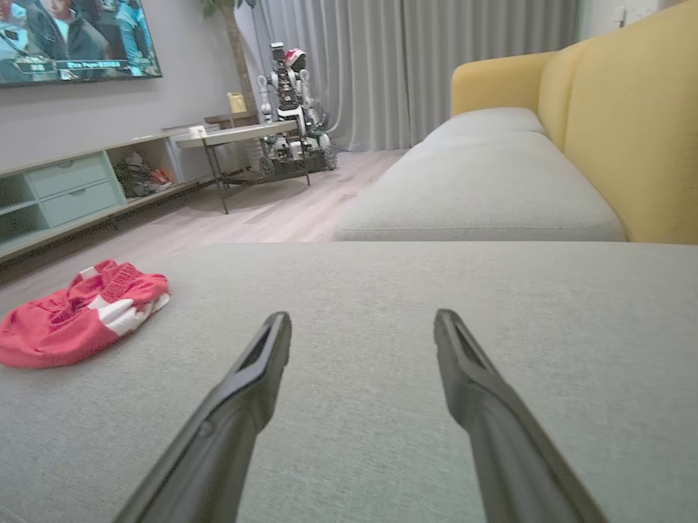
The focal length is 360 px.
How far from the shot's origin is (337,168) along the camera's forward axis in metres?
3.314

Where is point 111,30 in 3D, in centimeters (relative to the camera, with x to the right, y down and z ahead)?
(-156.0, -152.3, 244.2)

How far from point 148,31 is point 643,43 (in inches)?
121.91

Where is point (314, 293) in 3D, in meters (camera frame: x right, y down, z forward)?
(-0.039, 0.037, 0.402)

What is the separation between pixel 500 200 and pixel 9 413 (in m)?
0.765

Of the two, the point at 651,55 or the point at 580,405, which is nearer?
the point at 580,405

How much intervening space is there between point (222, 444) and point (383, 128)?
4151 millimetres

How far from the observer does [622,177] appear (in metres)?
0.687

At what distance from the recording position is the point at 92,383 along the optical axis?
330 mm

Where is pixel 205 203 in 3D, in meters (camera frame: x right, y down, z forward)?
(-1.073, -0.434, 2.745)

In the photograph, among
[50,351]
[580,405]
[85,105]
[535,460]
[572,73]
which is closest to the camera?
[535,460]

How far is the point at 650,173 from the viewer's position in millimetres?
568

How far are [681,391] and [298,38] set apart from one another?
4452 millimetres

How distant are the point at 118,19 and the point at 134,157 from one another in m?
0.897

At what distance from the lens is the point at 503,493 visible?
0.057 meters

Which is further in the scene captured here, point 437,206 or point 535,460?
point 437,206

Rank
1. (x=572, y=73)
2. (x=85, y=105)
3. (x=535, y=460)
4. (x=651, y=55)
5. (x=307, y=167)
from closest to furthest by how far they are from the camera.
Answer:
(x=535, y=460), (x=651, y=55), (x=572, y=73), (x=85, y=105), (x=307, y=167)

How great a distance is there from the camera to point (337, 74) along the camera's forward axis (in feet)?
12.767

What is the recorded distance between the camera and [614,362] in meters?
0.246

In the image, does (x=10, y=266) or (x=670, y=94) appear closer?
(x=670, y=94)

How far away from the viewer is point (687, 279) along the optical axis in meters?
0.327

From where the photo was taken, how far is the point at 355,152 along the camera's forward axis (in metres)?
4.099

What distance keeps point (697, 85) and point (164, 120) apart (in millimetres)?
3221
